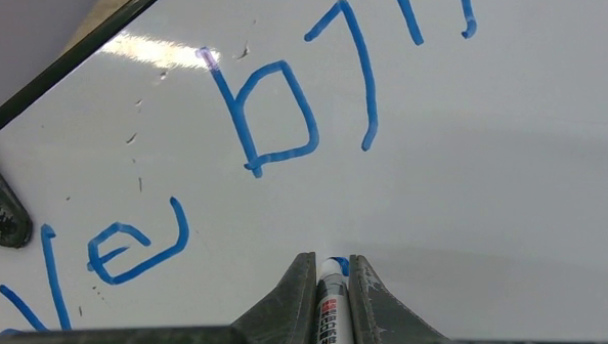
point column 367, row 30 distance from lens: 17 cm
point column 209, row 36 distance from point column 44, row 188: 8 cm
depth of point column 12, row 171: 17 cm
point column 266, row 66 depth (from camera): 17 cm
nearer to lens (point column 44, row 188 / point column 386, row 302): point column 386, row 302
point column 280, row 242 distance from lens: 18 cm
